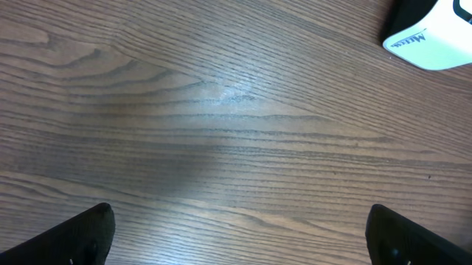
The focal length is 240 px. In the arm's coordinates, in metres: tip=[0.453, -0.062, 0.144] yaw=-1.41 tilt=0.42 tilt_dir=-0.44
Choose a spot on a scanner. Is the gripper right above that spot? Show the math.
Scanner: pixel (428, 40)
Where the gripper would land: (199, 150)
Gap right in the image: about 0.220 m
Gap up in the image: about 0.111 m
Image right, in the arm's axes = (cos(yaw), sin(yaw)) = (cos(-1.41), sin(-1.41)) = (0.160, -0.987)
Image up, in the arm's axes = (-sin(yaw), cos(yaw)) = (0.987, 0.160)
Move = gap right * image right + gap up * image up = 0.220 * (0.160, -0.987) + 0.111 * (0.987, 0.160) = (0.145, -0.199) m
Target = tip + move = (0.453, -0.062) + (0.145, -0.199) = (0.598, -0.261) m
Length of the move = sqrt(0.145^2 + (-0.199)^2) = 0.246 m
Lined up (within 0.02 m)? 0.246 >= 0.02, so no
